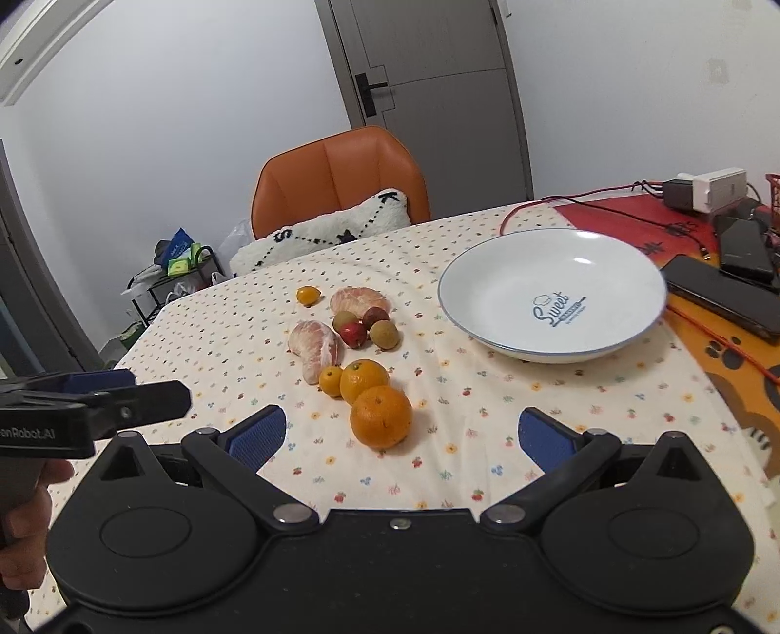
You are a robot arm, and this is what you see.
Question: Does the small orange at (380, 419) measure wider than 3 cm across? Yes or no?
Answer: yes

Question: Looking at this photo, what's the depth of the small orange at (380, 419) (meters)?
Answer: 0.230 m.

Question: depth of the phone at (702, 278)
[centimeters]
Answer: 28.0 cm.

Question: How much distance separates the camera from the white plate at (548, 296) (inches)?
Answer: Maybe 13.0 in.

